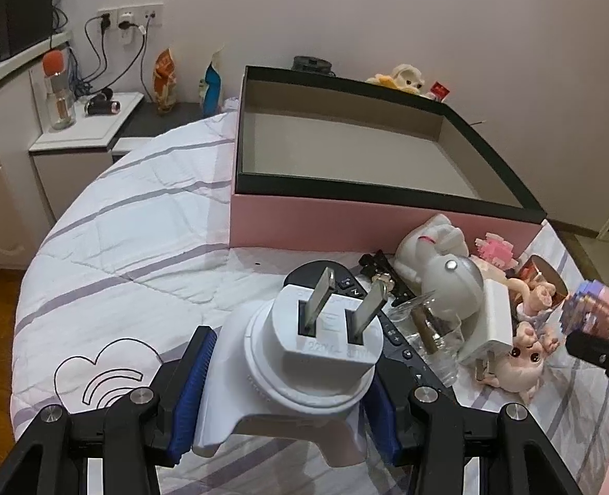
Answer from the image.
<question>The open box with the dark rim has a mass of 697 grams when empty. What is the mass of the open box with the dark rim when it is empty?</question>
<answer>The open box has a mass of 697 grams when empty.</answer>
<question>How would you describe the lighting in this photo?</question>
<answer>Dim, soft indoor lighting.</answer>
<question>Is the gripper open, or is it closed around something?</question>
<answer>The gripper is closed around a white plug adapter.</answer>
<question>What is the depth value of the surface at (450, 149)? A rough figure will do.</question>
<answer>0.39 m</answer>
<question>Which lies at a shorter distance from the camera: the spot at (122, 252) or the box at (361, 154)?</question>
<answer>the spot at (122, 252)</answer>
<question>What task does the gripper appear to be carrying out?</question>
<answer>It appears to be picking up or moving a white plug adapter near an open box.</answer>
